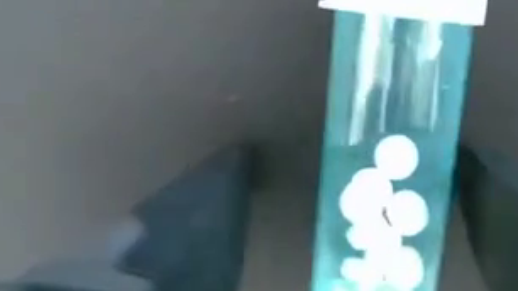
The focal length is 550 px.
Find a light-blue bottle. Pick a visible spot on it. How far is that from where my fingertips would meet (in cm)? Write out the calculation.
Where the fingertips would meet: pixel (352, 172), depth ≈ 11.0 cm
Light-blue bottle: pixel (408, 12), depth ≈ 8.5 cm
Forward = object depth - fingertip depth = 8.5 - 11.0 = -2.5 cm
Right of the fingertips ≈ 0.6 cm
Down from the fingertips ≈ -2.9 cm
Distance = sqrt(forward^2 + right^2 + down^2) = sqrt((-2.5)^2 + 0.6^2 + (-2.9)^2) = 3.9 cm
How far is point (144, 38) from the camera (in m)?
0.111
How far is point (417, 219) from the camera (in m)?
0.089
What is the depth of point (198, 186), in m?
0.082
